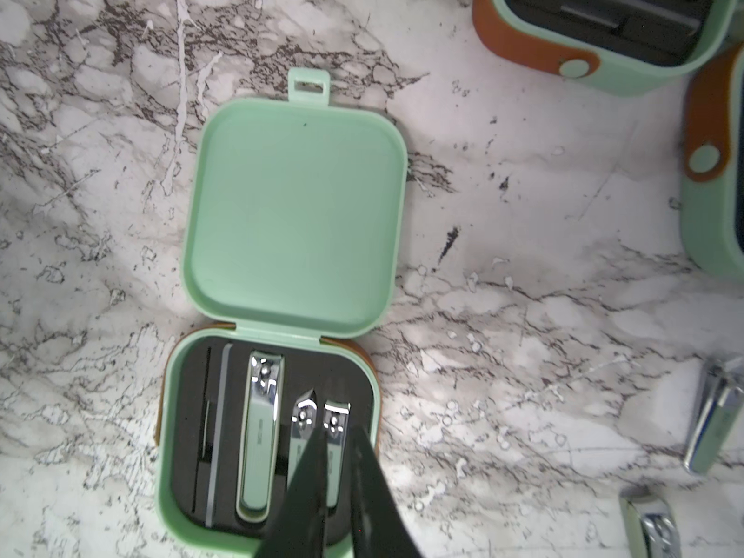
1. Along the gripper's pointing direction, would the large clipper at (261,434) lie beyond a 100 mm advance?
Nope
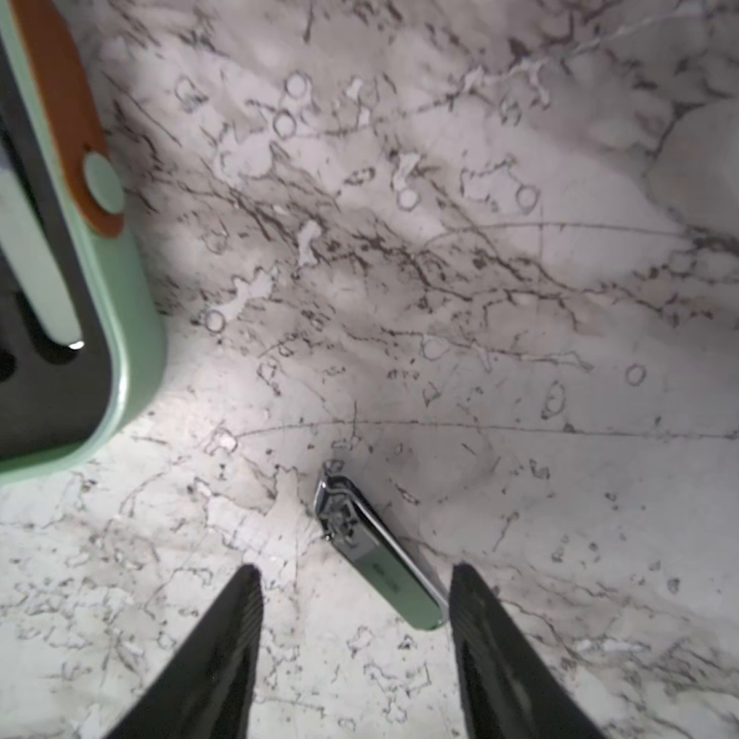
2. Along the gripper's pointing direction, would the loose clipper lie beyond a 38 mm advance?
Nope
